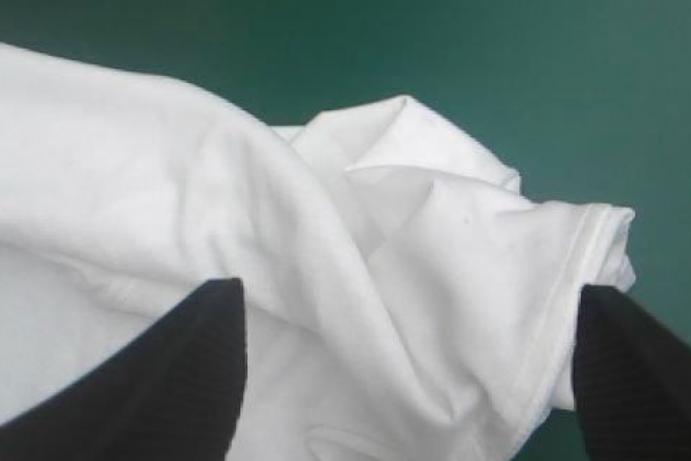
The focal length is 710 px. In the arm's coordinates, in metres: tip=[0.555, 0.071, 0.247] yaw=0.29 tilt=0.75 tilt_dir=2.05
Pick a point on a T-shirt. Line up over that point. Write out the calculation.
T-shirt: at (46, 279)
Going straight down, the gripper lands at: (470, 383)
Error right in the picture: about -0.182 m
Error up in the picture: about 0.040 m
Picture right, in the arm's axes = (cos(yaw), sin(yaw)) = (cos(0.29), sin(0.29)) = (0.958, 0.286)
Picture up, in the arm's axes = (-sin(yaw), cos(yaw)) = (-0.286, 0.958)
Move = error right * picture right + error up * picture up = -0.182 * (0.958, 0.286) + 0.040 * (-0.286, 0.958) = (-0.186, -0.014) m
Target = tip + move = (0.555, 0.071) + (-0.186, -0.014) = (0.369, 0.057) m
Distance to move = sqrt((-0.186)^2 + (-0.014)^2) = 0.187 m
Lined up before the move (within 0.02 m)? 0.187 >= 0.02, so no
